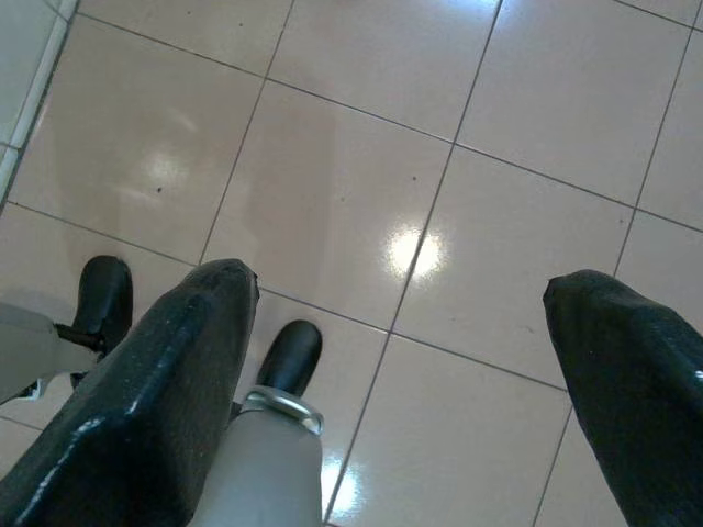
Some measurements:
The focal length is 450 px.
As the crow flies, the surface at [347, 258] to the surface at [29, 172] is 19.2 inches.
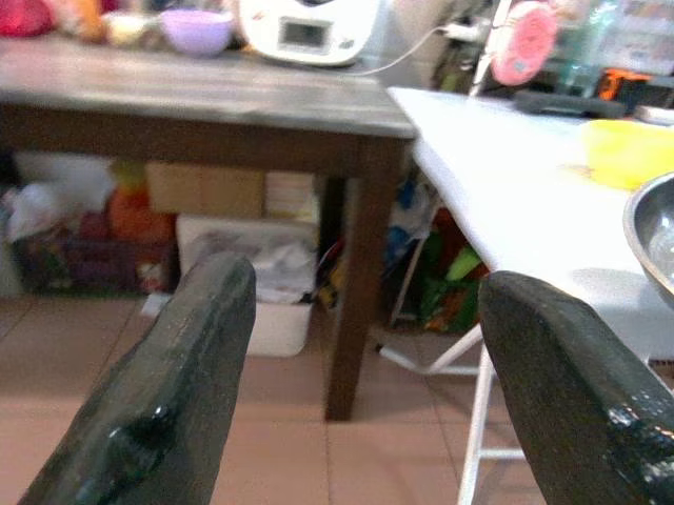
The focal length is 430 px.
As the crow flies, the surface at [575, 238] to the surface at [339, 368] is 25.2 inches.
